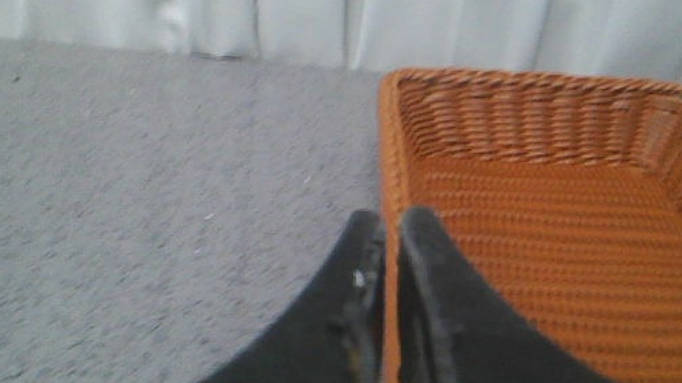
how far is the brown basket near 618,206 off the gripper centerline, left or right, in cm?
Right 15.5cm.
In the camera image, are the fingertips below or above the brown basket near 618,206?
Below.
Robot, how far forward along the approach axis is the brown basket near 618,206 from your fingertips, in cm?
29.3cm.
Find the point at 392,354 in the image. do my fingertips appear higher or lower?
Higher.
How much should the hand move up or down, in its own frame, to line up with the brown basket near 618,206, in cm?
Down 15.1cm.
